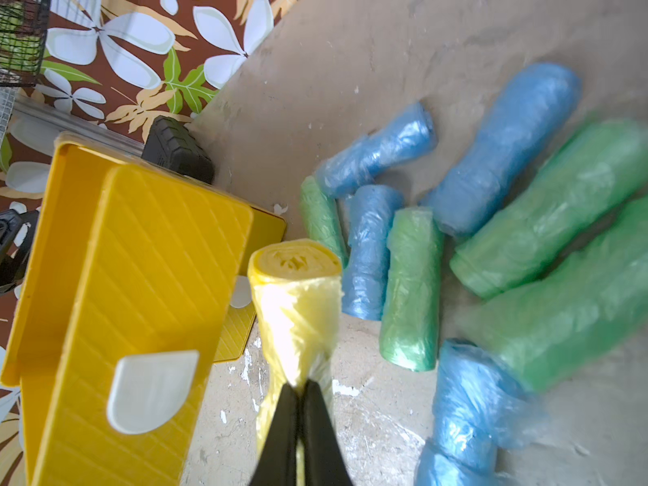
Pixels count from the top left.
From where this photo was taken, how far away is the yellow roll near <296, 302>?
9 centimetres
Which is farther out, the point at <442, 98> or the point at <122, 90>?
the point at <122, 90>
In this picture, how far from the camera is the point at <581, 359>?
15 centimetres
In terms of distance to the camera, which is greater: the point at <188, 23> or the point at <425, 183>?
the point at <188, 23>
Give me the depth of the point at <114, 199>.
10 centimetres
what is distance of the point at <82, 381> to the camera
10 centimetres
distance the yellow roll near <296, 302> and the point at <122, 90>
78 centimetres
